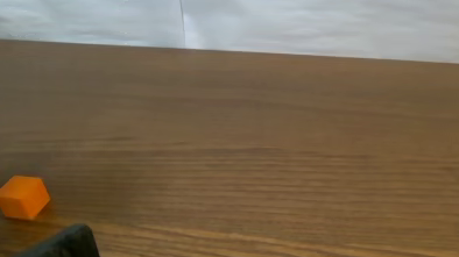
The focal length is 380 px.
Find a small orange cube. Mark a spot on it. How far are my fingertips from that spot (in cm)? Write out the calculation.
Where the fingertips would meet: pixel (278, 248), depth: about 9.9 cm
Small orange cube: pixel (21, 197), depth: about 32.1 cm
Forward = object depth - fingertip depth = 32.1 - 9.9 = 22.2 cm
Right of the fingertips: about -21.7 cm
Down from the fingertips: about 2.5 cm
Distance = sqrt(forward^2 + right^2 + down^2) = sqrt(22.2^2 + (-21.7)^2 + 2.5^2) = 31.1 cm
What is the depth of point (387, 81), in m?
0.56
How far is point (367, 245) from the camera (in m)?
0.31
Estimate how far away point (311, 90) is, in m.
0.54
